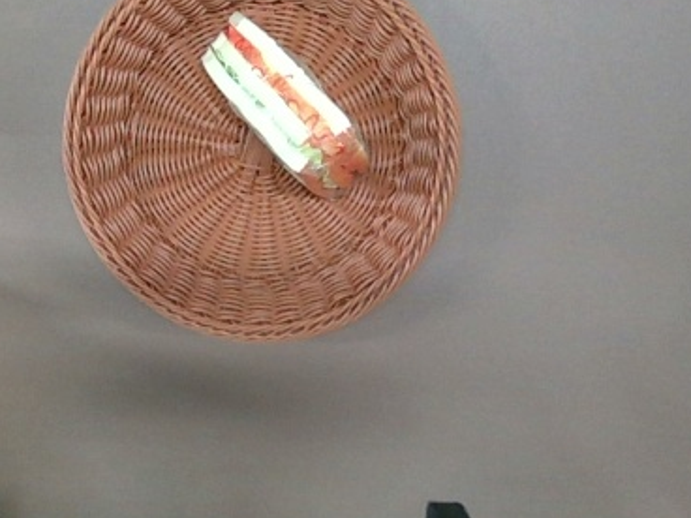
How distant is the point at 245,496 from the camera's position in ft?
2.143

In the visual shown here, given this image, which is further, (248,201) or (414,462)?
(414,462)

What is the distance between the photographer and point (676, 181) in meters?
0.612

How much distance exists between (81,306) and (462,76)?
0.368 metres

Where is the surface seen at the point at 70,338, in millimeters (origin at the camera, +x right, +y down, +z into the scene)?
(-241, 70, 614)

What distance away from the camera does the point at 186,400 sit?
631 mm

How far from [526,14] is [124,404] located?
0.463 metres

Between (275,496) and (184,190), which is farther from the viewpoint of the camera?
(275,496)

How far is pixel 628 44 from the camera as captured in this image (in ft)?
1.929

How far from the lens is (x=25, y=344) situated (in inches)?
24.13

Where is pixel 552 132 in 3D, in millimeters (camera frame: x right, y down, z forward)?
(162, -100, 599)

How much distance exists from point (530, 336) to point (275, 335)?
223 millimetres

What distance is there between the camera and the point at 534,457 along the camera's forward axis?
65.7 cm

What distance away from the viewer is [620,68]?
23.30 inches

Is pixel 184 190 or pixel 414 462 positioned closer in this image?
pixel 184 190

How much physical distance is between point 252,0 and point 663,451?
0.515m

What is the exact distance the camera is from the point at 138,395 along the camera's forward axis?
62.8 cm

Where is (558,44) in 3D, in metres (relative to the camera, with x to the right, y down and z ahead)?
(0.162, -0.165, 0.585)

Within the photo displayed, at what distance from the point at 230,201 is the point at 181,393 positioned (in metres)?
0.179

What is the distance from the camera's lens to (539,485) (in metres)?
0.663

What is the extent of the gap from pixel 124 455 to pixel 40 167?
26.5 centimetres
